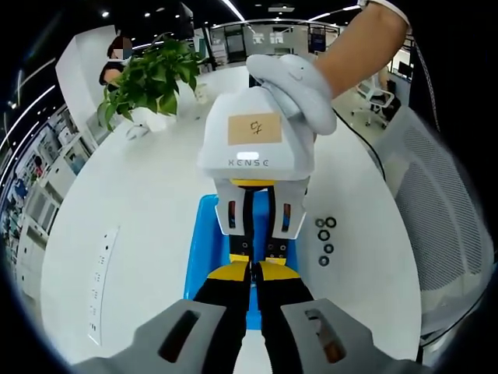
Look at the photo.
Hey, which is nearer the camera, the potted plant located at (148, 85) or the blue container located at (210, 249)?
The blue container is closer.

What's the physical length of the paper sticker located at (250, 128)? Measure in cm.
That's around 2.5 cm.

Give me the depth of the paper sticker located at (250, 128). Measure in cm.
7.4 cm from the camera.

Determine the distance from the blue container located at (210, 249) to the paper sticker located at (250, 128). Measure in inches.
About 7.5 in, straight-line.

